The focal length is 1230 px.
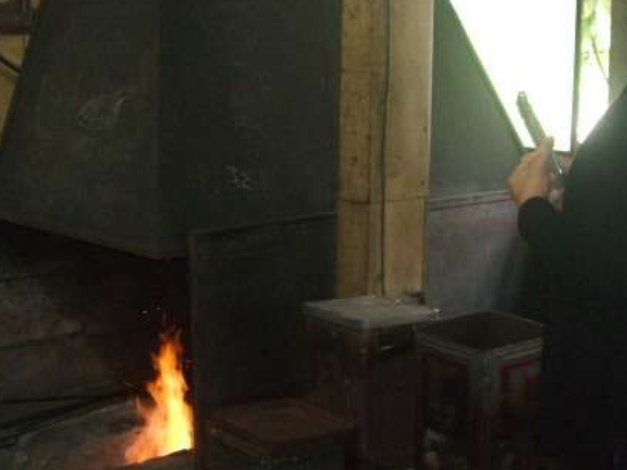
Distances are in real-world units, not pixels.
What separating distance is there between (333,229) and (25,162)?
3.40 feet

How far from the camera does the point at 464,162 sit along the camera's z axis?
4.13 m

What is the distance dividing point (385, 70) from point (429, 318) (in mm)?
676

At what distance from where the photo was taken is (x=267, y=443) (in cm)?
310

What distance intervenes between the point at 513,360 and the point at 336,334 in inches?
19.0

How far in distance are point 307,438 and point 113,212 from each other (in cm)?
88

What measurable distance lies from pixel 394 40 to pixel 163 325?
5.21 feet

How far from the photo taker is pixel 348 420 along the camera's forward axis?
3.30m

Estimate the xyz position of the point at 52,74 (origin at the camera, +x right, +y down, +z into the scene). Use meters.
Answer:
(-0.83, -0.51, 3.89)

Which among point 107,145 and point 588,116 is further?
point 588,116

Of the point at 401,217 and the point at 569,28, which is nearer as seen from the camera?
the point at 401,217

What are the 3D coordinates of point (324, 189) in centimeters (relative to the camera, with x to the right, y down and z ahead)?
(3, -14, 378)

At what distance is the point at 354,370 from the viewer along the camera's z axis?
3277 mm

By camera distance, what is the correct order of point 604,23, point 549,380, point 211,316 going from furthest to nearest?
point 604,23 > point 211,316 > point 549,380

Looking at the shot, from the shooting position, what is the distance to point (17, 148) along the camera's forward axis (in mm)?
3943

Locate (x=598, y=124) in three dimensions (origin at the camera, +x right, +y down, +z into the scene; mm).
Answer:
(408, -158, 1756)

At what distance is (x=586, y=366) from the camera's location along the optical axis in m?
1.80

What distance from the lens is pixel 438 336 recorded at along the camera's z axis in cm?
323

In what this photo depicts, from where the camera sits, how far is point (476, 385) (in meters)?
3.06

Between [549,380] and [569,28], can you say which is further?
[569,28]

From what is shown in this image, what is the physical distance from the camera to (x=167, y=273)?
4372 mm

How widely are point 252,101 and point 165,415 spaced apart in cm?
129

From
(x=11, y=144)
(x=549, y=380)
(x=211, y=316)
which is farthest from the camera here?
(x=11, y=144)
